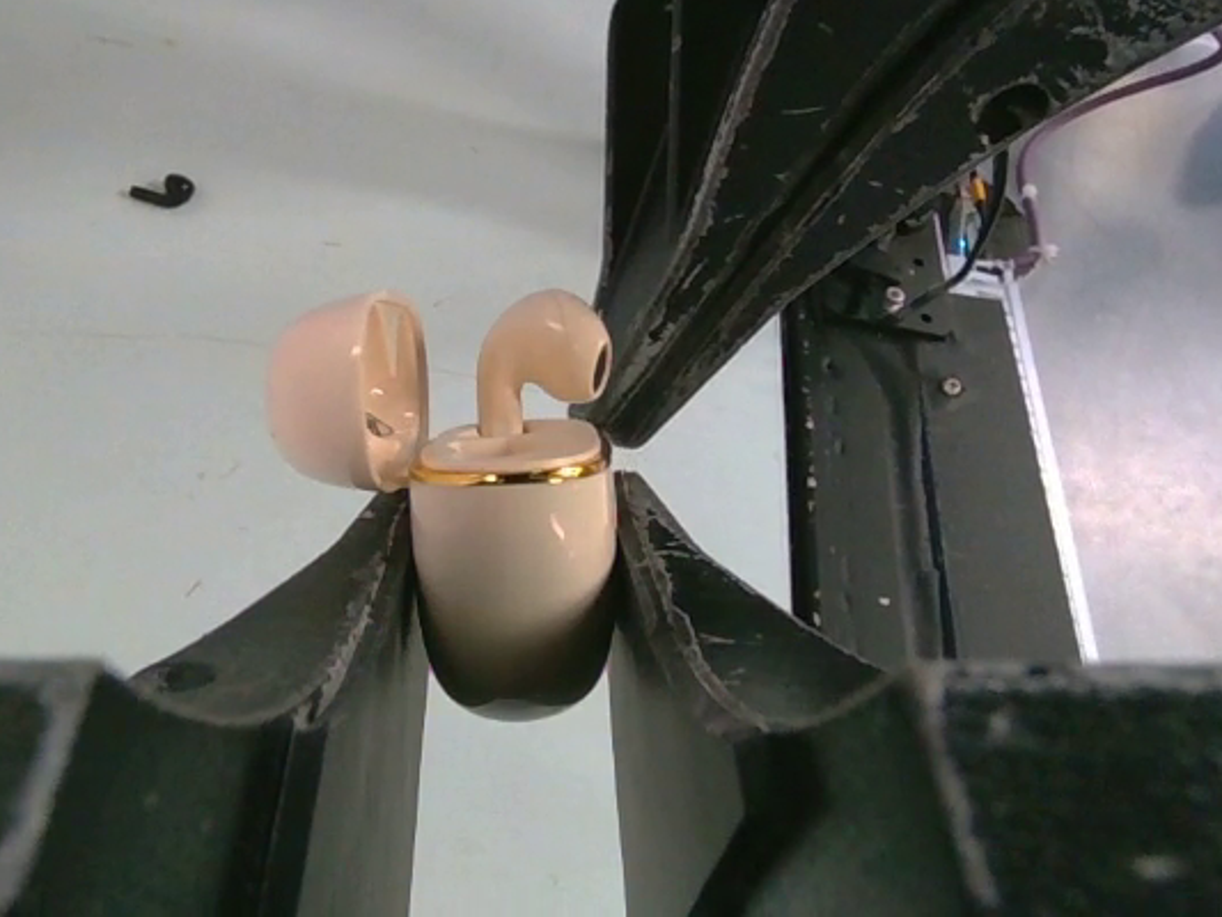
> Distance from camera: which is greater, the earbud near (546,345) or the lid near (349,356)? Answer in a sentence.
Between the earbud near (546,345) and the lid near (349,356), the more distant from the lens is the earbud.
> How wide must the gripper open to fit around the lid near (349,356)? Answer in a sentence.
Measured across, the lid near (349,356) comes to 1.7 cm.
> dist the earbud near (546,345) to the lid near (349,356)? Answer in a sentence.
A straight line from the earbud near (546,345) to the lid near (349,356) would be 4.0 cm long.
